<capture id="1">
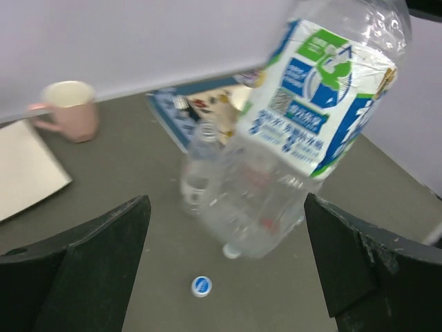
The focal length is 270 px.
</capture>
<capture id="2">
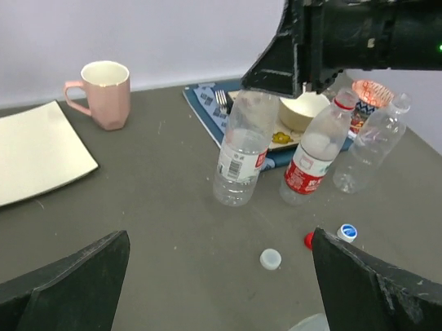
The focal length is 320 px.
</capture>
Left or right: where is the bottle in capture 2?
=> Right
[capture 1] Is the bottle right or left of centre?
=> Right
